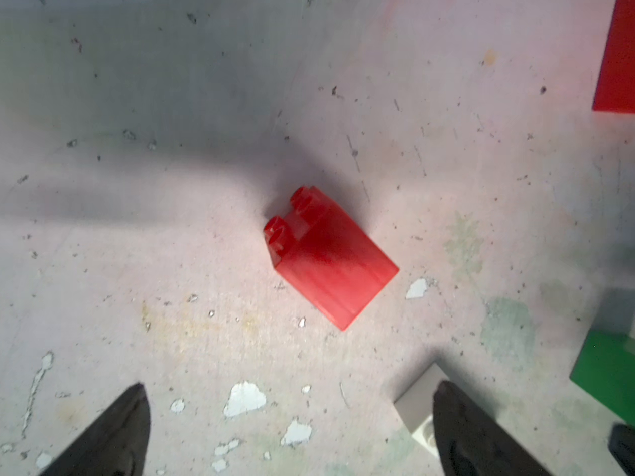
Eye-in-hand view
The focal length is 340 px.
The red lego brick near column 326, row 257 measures 3.1 centimetres across.
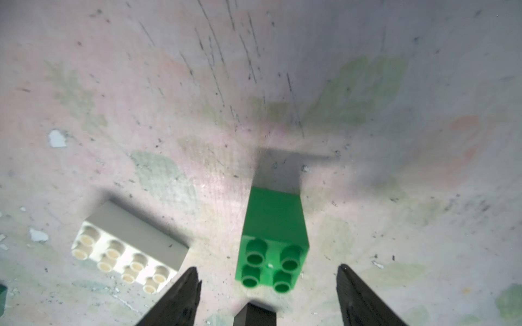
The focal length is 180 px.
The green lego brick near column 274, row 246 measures 3.1 centimetres across.
